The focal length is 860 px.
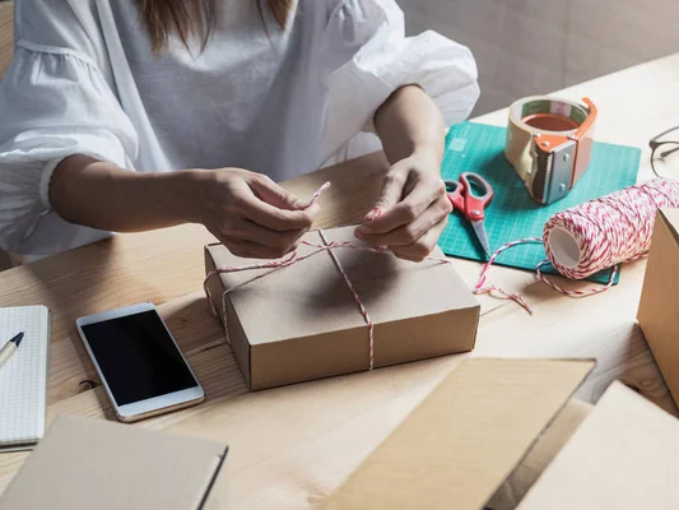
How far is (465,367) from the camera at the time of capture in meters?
0.58

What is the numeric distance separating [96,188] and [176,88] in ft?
0.86

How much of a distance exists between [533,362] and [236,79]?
0.68 meters

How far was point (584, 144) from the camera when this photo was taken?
0.96 m

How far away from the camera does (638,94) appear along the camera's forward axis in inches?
46.7

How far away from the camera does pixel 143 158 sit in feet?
3.65

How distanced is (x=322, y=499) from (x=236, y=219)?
25 centimetres

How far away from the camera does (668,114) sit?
1145 mm

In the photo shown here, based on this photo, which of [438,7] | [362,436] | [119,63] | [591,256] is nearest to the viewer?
[362,436]

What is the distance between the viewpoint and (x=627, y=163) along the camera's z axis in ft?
3.34

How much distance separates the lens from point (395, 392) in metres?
0.71

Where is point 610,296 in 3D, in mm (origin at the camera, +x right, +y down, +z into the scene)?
(261, 40, 824)

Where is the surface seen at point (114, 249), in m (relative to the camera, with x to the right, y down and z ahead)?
(-0.23, -0.01, 0.88)

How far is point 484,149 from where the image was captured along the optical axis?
3.43 feet

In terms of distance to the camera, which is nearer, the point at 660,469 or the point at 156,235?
the point at 660,469

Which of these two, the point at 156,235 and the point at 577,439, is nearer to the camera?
the point at 577,439

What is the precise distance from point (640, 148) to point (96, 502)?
0.81 metres

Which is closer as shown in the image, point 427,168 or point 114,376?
point 114,376

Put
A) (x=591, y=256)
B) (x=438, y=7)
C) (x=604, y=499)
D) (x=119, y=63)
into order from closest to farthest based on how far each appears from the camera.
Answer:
(x=604, y=499), (x=591, y=256), (x=119, y=63), (x=438, y=7)

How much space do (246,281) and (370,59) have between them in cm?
43

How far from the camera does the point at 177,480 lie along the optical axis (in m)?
0.50

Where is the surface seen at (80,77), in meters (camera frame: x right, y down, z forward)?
(-0.28, -0.19, 0.93)

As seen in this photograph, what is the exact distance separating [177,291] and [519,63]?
1.21 metres
